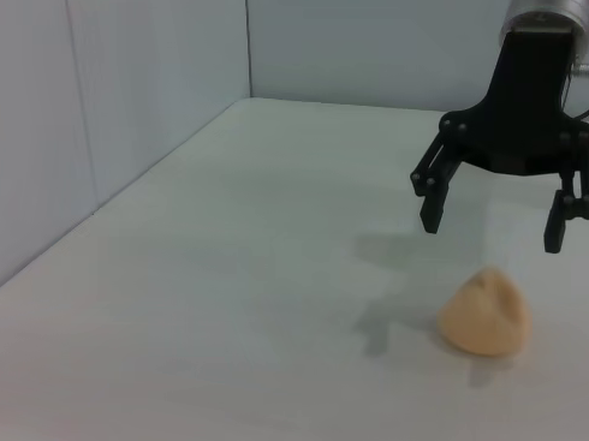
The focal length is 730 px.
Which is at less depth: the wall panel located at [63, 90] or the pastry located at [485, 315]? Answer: The pastry
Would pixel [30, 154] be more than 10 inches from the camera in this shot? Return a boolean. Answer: True
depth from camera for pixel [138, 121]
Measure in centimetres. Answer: ~73 centimetres
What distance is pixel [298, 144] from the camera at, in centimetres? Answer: ~84 centimetres
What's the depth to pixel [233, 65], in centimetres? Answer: ~94 centimetres
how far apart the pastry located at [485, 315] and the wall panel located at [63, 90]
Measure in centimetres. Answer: ~38 centimetres
